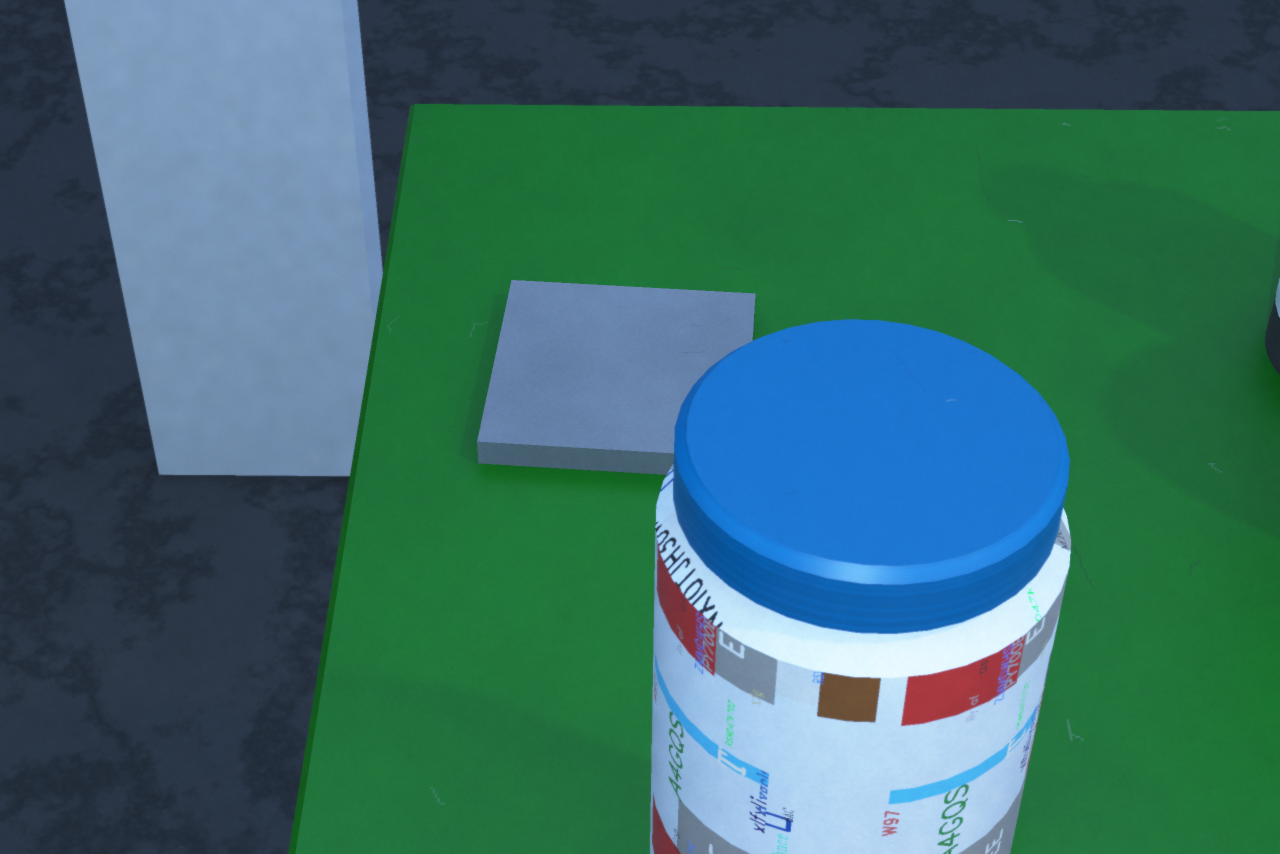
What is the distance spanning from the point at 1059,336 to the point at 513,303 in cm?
16.0

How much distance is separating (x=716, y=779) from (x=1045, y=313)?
29.1 cm

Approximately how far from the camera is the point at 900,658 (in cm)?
32.2

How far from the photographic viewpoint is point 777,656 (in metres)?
0.325

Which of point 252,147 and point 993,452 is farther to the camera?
point 252,147

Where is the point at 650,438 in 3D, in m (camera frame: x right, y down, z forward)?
(0.003, 0.003, 0.552)

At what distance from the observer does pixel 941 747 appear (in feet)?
1.103

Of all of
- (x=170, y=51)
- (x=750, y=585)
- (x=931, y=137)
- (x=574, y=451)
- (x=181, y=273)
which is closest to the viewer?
(x=750, y=585)

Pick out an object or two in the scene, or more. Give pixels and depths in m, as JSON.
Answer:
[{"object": "tile", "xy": [602, 372], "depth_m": 0.573}]

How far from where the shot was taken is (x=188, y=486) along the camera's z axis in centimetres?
178.3

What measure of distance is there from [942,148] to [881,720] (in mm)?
376

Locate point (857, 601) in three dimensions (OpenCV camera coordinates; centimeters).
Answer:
(3.3, 2.7, 31.5)

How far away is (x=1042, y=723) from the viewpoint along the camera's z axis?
0.488 metres

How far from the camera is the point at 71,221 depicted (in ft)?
6.818

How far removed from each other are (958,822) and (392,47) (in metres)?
2.074

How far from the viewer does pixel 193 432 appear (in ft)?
5.761

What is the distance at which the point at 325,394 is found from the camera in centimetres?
172.7

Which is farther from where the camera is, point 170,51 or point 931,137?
point 170,51
